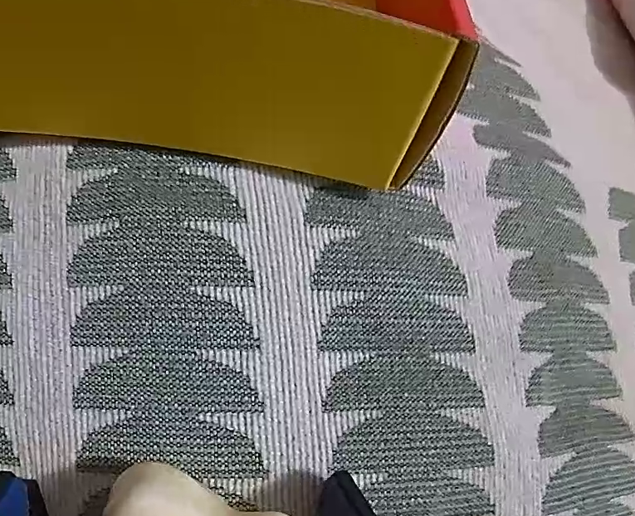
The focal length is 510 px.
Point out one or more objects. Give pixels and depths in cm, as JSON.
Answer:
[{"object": "yellow tray", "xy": [47, 57], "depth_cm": 10.4}]

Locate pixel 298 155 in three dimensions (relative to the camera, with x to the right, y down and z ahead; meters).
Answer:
(-0.004, -0.026, 0.132)

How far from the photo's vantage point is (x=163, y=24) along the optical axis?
98 mm

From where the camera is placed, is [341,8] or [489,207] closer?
[341,8]

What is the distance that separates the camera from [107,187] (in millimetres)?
130

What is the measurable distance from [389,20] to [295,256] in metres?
0.065

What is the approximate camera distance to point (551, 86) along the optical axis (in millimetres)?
210

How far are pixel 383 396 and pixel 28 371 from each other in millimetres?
92

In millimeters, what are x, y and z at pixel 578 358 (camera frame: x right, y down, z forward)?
(88, 28, 152)

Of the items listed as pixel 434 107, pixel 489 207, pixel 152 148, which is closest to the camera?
pixel 434 107

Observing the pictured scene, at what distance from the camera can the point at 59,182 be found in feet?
0.423

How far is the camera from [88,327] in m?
0.119

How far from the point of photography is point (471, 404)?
0.442 ft

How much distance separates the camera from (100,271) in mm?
124

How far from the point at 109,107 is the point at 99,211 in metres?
0.028

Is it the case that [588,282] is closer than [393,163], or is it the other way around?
[393,163]

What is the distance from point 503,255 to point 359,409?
0.069m

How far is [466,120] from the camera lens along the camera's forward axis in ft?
0.567
